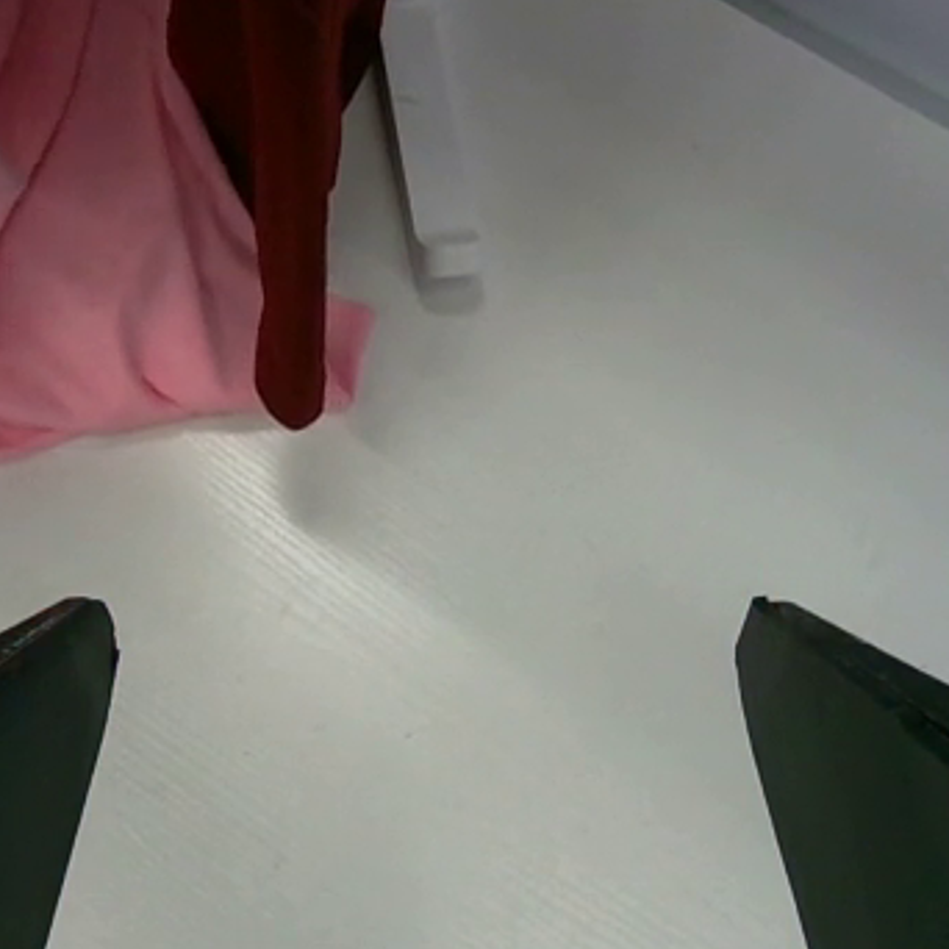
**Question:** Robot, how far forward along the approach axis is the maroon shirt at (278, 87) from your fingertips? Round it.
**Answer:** 18 cm

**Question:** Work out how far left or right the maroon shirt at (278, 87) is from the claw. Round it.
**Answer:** left 4 cm

